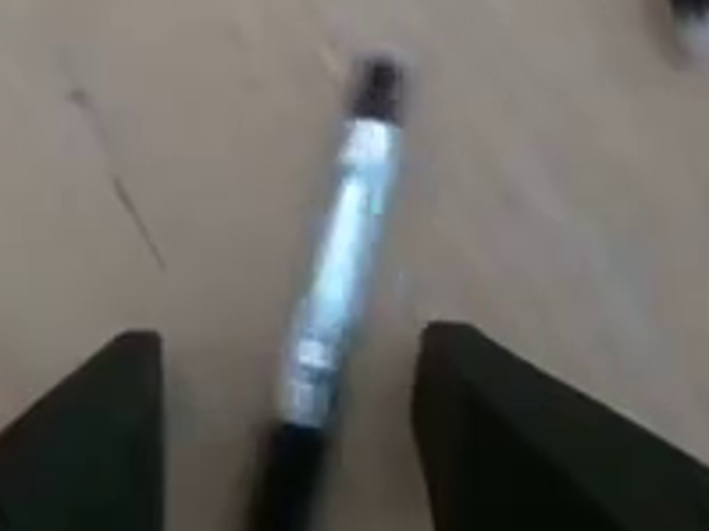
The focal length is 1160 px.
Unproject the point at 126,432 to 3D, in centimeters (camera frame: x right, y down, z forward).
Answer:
(-1.6, 1.2, 8.1)

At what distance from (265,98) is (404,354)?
0.028 meters

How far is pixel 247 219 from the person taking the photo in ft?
0.360

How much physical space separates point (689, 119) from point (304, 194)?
37 mm

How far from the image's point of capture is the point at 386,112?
0.366 feet

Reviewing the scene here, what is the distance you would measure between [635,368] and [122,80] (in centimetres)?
5.5

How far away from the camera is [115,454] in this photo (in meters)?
0.077

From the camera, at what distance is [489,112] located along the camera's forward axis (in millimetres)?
114

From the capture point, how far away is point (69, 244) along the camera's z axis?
108 mm

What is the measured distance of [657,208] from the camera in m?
0.114

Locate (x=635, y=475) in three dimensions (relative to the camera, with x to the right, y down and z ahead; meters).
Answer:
(0.018, 0.013, 0.079)

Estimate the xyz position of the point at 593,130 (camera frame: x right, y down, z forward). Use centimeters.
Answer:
(2.2, -1.3, 11.5)

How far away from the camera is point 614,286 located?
11.3cm

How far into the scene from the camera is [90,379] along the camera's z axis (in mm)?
90

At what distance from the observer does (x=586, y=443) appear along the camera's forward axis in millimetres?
83

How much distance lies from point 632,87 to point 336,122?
0.029 m

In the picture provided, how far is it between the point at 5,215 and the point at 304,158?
2.9cm
